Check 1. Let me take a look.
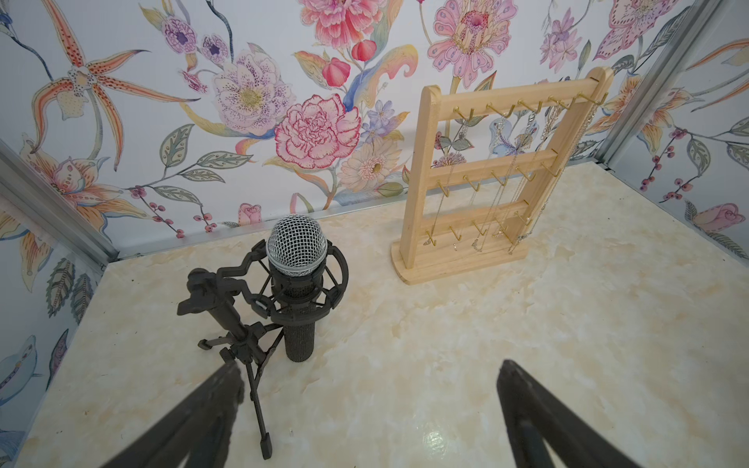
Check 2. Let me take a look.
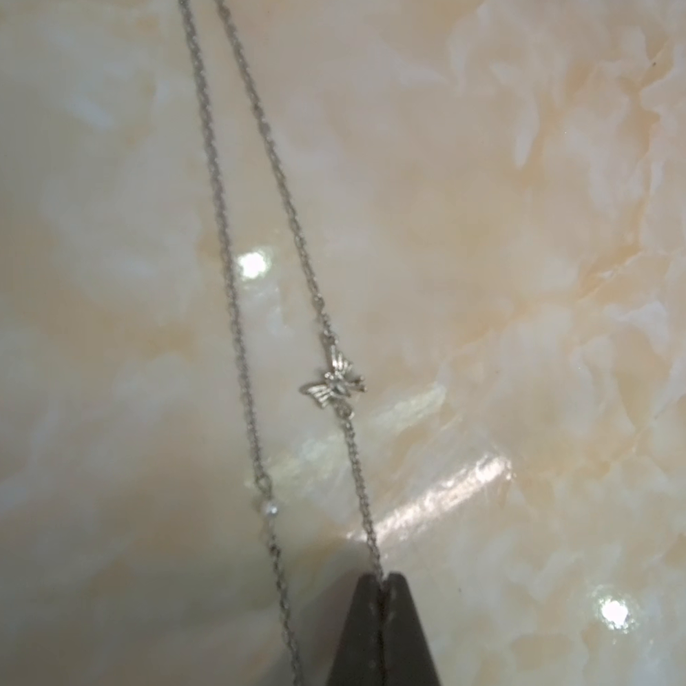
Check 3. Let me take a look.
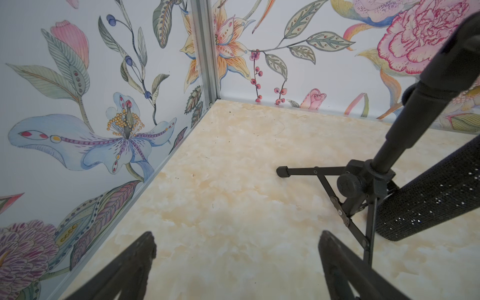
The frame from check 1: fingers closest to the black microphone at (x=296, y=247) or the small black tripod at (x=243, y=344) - The black microphone.
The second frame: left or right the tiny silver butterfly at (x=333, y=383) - Left.
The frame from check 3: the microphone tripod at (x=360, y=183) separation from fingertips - 129 mm.
